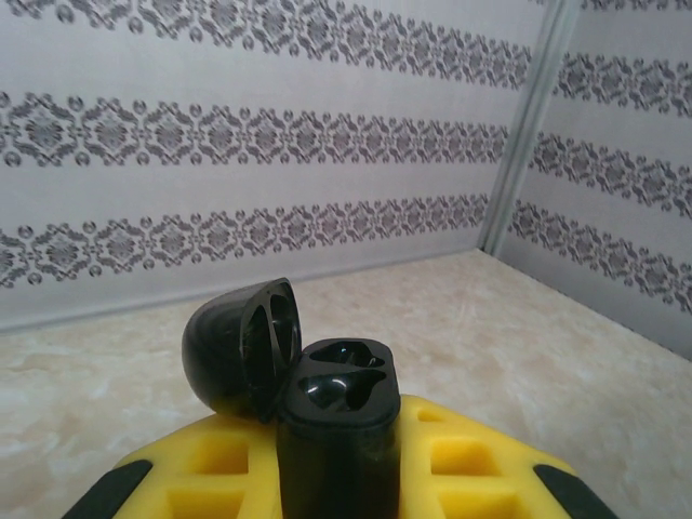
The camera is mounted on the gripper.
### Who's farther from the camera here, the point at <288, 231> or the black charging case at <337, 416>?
The point at <288, 231> is deeper.

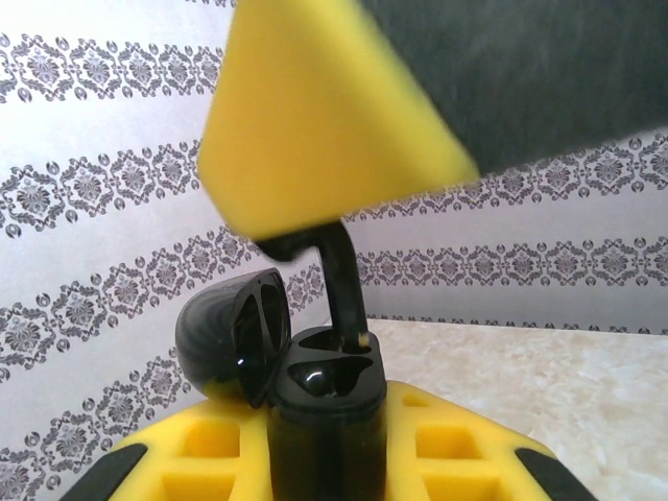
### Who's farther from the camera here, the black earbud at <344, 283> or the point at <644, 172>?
The point at <644, 172> is deeper.

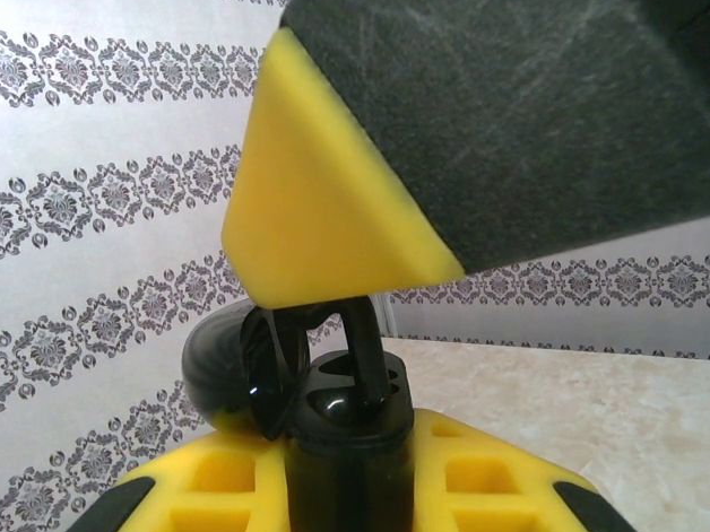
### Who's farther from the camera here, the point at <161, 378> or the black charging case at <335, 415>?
The point at <161, 378> is deeper.

